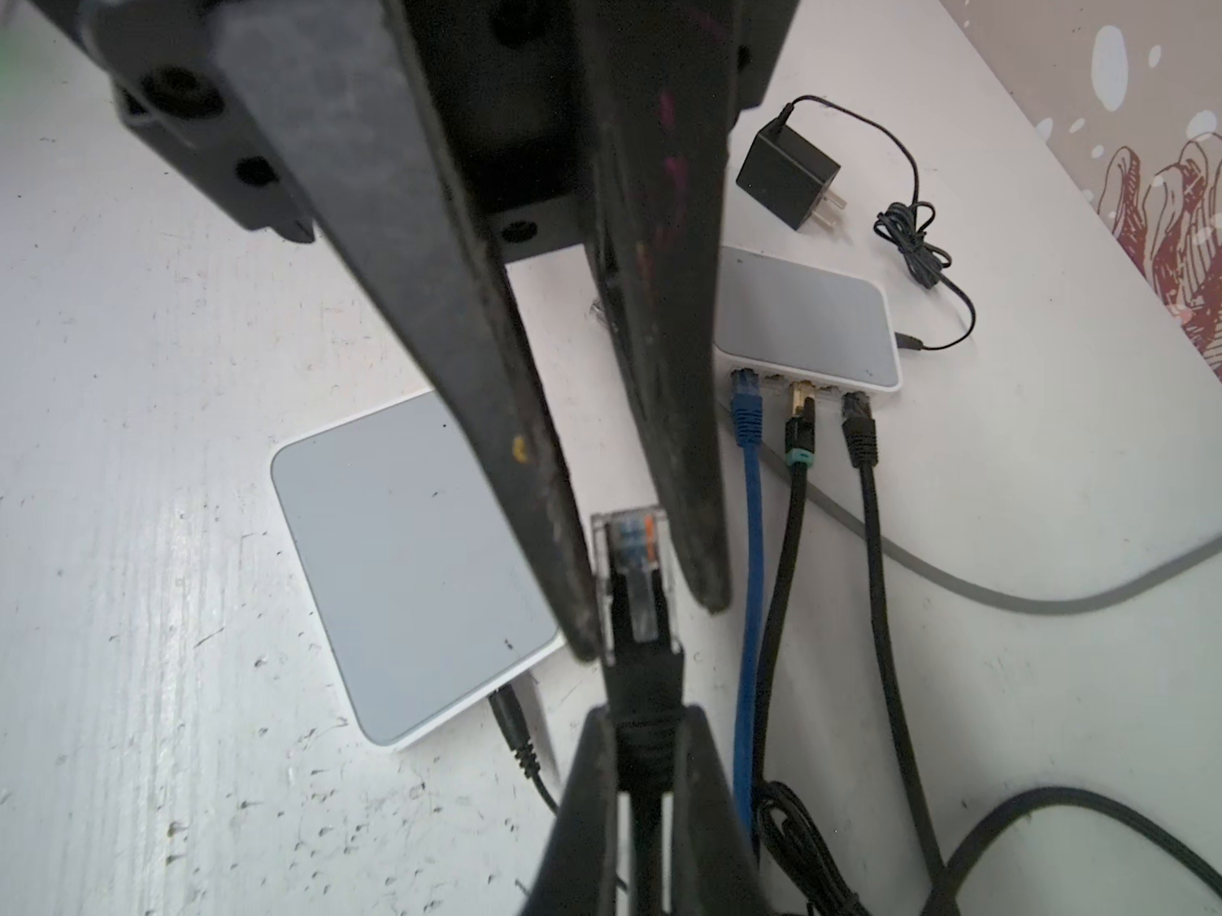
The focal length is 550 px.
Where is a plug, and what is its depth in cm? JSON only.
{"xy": [786, 172], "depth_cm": 31.9}
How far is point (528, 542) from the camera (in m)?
0.069
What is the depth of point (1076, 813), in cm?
22.2
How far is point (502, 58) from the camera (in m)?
0.075
